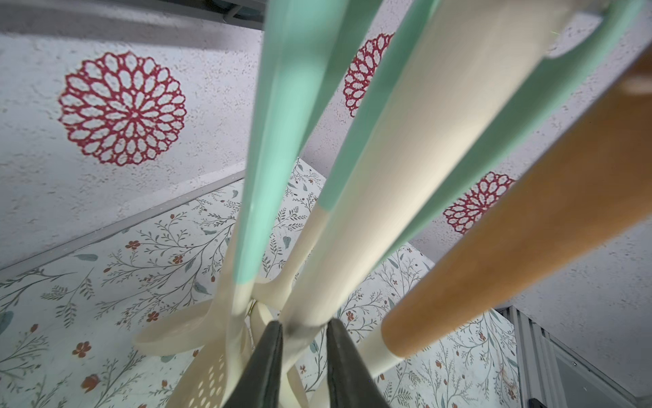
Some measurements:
distance from camera to the spot at pixel (40, 150) in centimeters? Digits only.
27.9
Compare the spot at pixel (104, 42) with the spot at pixel (492, 386): which one is closer to the camera?
spot at pixel (104, 42)
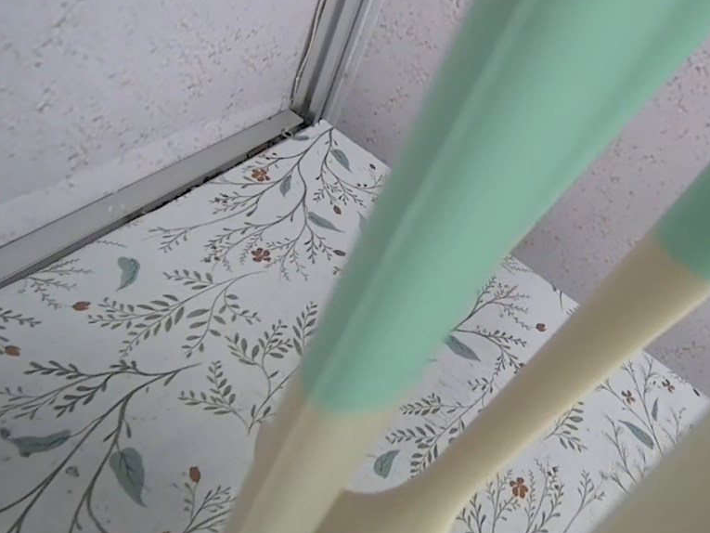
distance from camera to the spot at pixel (32, 502) in centimeters? Digits only.
33.7
Compare the spot at pixel (207, 458) with the spot at pixel (321, 142): which one is closer to the camera?
spot at pixel (207, 458)
